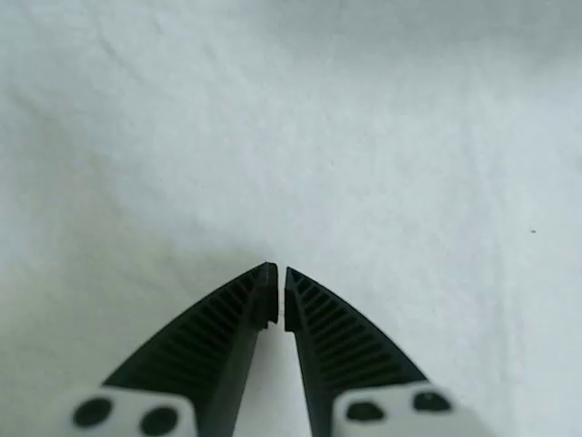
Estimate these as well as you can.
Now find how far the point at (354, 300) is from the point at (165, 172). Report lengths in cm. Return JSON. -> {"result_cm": 7.7}
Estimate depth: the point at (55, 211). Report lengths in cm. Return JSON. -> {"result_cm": 14.0}
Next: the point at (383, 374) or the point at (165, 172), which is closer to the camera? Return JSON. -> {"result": "point at (383, 374)"}
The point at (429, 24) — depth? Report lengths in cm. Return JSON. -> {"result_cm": 14.3}
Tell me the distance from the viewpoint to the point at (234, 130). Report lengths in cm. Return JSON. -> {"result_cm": 14.1}
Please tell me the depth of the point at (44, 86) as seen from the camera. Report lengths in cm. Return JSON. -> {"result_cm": 14.4}
